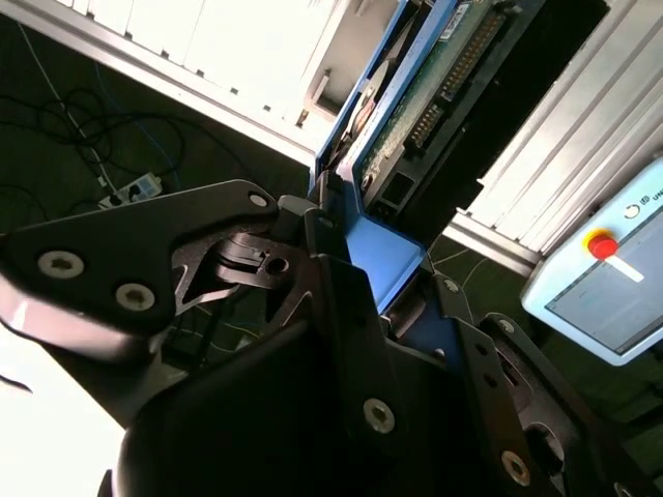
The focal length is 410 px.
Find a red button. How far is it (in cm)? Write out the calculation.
Pixel: (602, 245)
Edge pixels: (593, 237), (611, 255)
Span in pixels = sqrt((611 - 593)^2 + (255 - 237)^2) = 25 px
Physical span: about 2.9 cm
Depth = focal length * physical span / span in pixels = 410 * 2.9 / 25 = 47.6 cm
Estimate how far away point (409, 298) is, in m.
0.132
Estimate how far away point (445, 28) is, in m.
0.135
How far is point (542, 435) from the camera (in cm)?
10.2
